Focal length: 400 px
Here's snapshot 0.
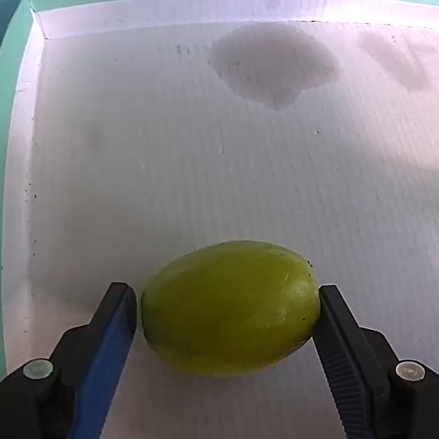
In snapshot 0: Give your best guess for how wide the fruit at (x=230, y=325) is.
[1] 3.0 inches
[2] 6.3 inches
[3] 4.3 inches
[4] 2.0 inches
[4] 2.0 inches
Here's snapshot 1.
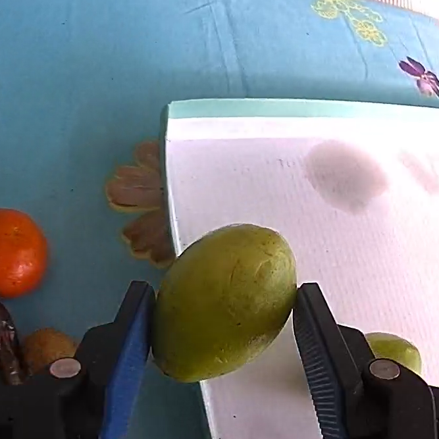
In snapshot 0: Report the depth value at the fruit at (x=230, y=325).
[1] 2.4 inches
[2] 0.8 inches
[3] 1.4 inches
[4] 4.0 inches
[4] 4.0 inches
